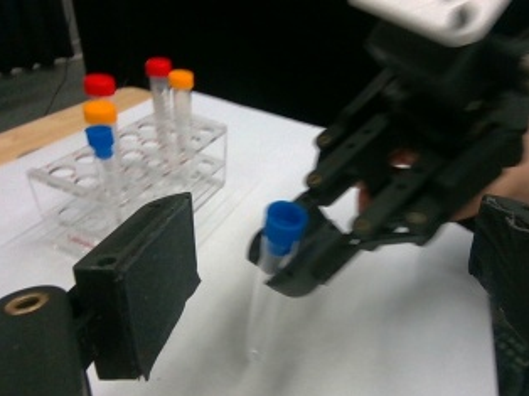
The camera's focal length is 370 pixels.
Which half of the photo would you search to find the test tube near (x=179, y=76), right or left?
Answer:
left
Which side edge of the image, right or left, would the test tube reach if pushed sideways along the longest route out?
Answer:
right
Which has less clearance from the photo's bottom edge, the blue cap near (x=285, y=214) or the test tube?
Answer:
the blue cap
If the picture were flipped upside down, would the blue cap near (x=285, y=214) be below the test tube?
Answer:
no
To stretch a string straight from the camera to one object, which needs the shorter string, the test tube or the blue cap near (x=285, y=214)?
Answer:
the blue cap
